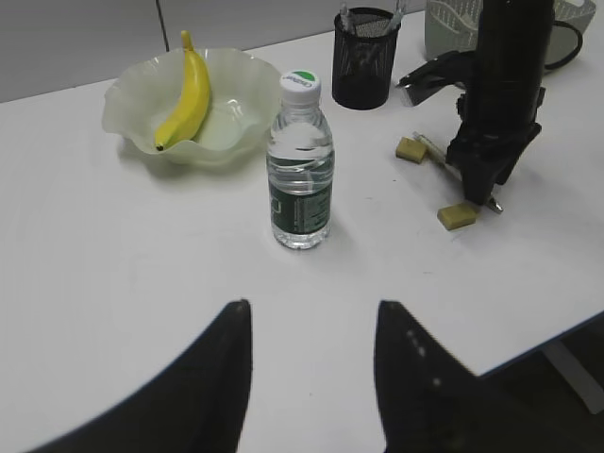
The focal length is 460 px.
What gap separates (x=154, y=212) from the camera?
484 mm

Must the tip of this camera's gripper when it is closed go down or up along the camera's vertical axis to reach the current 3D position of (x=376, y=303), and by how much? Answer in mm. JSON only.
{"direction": "down", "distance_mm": 48}

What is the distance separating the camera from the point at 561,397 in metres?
1.06

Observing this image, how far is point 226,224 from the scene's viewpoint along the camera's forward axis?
1.551 ft

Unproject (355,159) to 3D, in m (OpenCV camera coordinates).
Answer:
(0.062, -0.058, 0.543)

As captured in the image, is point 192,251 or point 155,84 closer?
point 192,251

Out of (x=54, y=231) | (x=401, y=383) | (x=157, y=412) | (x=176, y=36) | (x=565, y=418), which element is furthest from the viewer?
(x=565, y=418)

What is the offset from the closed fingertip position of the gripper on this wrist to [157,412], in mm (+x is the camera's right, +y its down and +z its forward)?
(-25, -5, -49)

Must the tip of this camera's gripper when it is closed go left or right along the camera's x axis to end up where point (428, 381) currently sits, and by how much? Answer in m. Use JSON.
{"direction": "right", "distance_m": 0.019}

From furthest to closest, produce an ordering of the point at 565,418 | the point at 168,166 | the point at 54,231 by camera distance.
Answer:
1. the point at 565,418
2. the point at 168,166
3. the point at 54,231

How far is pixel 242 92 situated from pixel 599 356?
105.6 cm

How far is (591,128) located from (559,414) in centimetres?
75.0

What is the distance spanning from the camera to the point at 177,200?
19.50 inches

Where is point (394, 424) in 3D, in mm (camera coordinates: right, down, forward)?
(19, 45, 98)

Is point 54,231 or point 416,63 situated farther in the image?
point 416,63

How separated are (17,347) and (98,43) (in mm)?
415

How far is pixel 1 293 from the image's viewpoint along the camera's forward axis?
1.360ft

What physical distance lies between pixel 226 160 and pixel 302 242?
0.16 meters

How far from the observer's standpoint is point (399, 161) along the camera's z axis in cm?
53.9

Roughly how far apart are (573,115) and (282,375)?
50.2 centimetres

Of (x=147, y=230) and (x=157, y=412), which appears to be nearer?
(x=157, y=412)

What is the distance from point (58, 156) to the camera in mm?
544

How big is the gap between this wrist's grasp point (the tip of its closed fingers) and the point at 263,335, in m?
0.28

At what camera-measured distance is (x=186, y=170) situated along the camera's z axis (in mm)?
528

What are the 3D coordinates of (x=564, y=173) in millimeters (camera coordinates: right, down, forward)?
(295, -40, 527)

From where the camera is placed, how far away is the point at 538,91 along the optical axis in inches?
15.55
